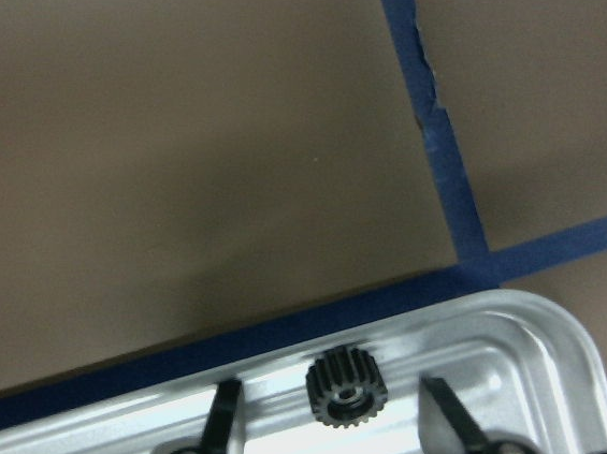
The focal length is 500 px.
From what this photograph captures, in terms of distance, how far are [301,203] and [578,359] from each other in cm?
9.6

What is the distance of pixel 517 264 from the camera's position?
0.16 metres

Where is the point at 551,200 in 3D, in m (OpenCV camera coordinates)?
(0.078, -0.008, 0.158)

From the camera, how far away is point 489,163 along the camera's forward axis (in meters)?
0.16

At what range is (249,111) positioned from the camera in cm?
15.9

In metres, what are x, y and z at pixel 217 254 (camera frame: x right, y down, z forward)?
(-0.027, 0.009, 0.159)

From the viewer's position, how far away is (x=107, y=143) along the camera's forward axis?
0.16 metres

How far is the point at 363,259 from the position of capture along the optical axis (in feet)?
0.52

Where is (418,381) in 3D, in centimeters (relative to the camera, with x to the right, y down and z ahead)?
(3.5, 4.7, 15.2)

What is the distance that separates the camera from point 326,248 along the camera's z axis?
0.16 metres

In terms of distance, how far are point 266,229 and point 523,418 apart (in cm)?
9.9

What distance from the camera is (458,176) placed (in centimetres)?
15.8

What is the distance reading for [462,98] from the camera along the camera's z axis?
15.9 centimetres

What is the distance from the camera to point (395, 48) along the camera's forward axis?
15.9 centimetres

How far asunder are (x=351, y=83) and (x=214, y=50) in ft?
0.15

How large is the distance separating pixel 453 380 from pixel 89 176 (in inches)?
5.16

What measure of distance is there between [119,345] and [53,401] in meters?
0.03
